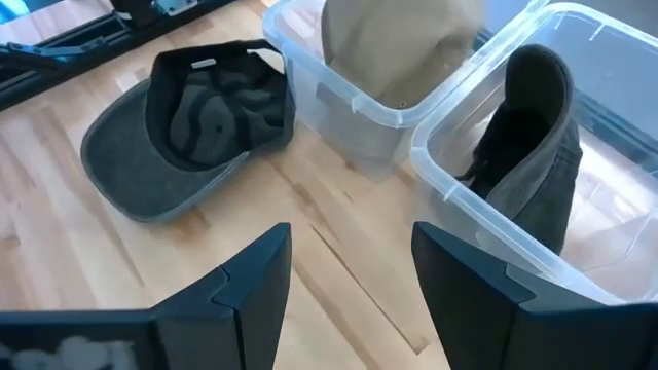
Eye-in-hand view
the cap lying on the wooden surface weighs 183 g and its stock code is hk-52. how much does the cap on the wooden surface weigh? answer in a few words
183 g
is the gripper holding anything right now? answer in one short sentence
no, the gripper is open and empty.
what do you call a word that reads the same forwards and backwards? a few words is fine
a palindrome
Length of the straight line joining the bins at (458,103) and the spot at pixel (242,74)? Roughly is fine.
267 millimeters
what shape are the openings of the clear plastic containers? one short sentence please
they look rectangular with rounded corners.
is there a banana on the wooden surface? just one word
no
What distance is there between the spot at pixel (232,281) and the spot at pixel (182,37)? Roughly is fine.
556 millimeters
